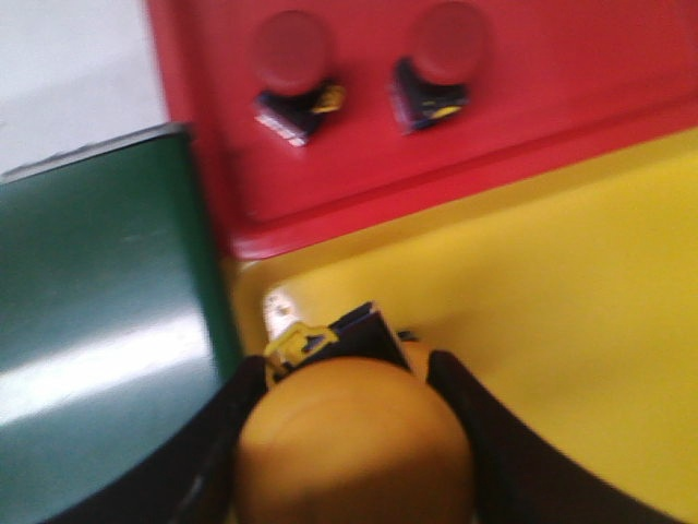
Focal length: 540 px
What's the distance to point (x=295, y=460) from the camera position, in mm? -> 80 mm
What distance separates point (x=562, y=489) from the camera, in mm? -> 67 mm
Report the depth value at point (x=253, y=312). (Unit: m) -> 0.29 m
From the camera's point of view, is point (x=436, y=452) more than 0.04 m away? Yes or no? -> yes
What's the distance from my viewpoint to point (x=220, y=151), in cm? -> 30 cm
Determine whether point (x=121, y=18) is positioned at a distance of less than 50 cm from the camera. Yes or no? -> yes
